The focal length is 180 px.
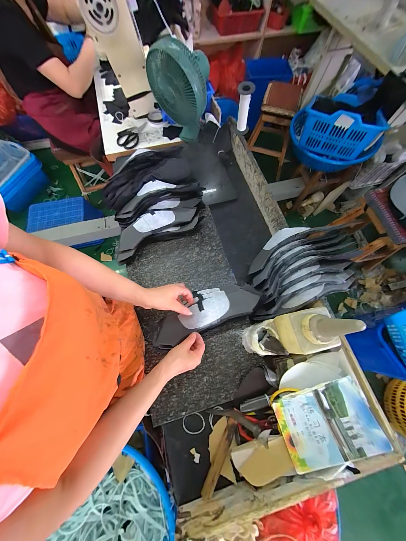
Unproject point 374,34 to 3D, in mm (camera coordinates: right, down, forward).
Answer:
(941, -1292, 997)

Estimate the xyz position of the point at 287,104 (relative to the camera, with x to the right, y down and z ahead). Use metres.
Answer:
(0.559, -1.095, 1.198)

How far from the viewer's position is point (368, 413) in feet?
1.37

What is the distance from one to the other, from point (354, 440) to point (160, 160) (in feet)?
3.18

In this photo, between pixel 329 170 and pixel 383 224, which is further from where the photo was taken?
pixel 329 170

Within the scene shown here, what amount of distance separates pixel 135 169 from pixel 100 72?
910 millimetres

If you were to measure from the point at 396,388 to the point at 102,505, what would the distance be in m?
1.47

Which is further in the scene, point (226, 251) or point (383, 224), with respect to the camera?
point (383, 224)

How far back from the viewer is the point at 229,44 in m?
1.40

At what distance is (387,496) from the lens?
0.96 meters

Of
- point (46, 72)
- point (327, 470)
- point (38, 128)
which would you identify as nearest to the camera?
point (327, 470)

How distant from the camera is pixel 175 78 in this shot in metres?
0.60

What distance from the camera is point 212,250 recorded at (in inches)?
25.69

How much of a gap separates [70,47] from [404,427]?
3102mm

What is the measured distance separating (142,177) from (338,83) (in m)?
1.79

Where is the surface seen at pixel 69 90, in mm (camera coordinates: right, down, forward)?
(-645, -872, 882)

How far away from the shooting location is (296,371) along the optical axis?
1.589 ft

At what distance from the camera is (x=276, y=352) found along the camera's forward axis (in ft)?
1.43

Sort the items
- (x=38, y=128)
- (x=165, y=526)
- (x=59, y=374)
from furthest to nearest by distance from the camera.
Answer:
1. (x=38, y=128)
2. (x=165, y=526)
3. (x=59, y=374)

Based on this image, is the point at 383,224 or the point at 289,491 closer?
the point at 289,491

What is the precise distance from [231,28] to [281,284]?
194.4 centimetres

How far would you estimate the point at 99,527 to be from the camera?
0.56 meters

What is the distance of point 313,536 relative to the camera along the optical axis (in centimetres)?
47.5
